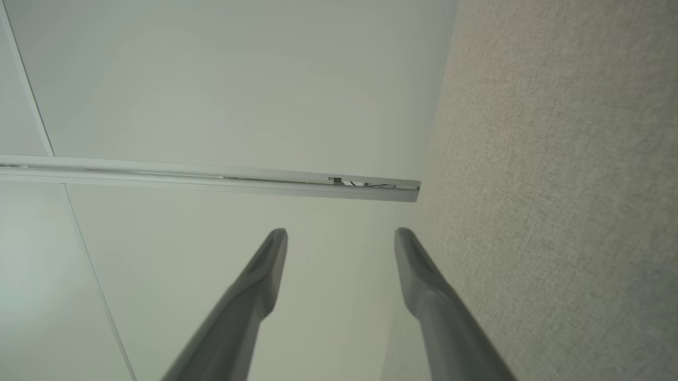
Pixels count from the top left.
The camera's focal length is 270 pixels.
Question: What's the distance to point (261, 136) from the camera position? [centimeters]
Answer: 69.9 cm

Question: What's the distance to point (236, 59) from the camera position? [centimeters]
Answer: 63.6 cm

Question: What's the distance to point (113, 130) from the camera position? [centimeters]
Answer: 67.9 cm

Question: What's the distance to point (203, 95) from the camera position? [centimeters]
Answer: 65.9 cm

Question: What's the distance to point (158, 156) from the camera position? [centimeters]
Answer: 70.7 cm

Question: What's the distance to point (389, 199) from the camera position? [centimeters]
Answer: 77.5 cm

